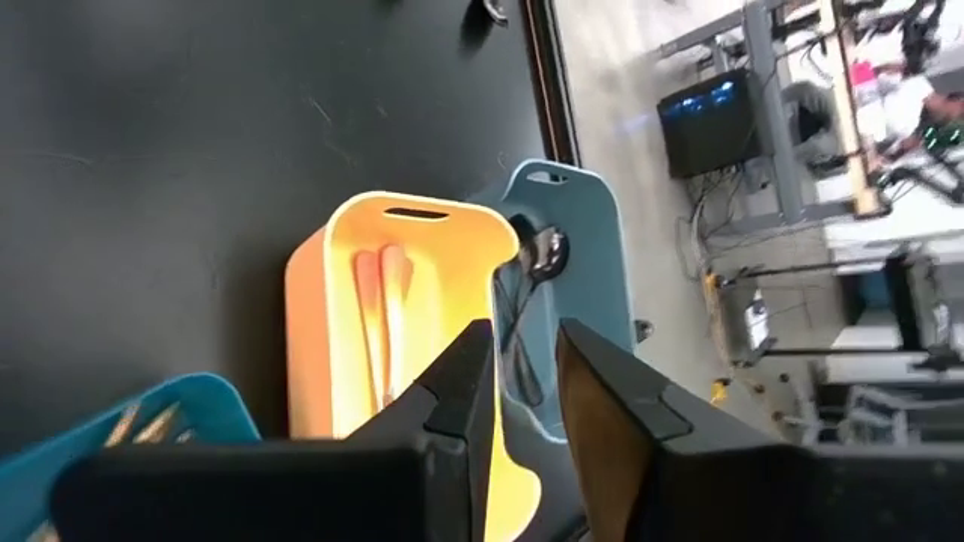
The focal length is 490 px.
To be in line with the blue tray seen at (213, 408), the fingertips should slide 0.134 m to the left.
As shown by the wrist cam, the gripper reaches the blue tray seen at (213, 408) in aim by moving down.
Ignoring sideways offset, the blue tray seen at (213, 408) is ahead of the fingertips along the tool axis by 0.092 m.
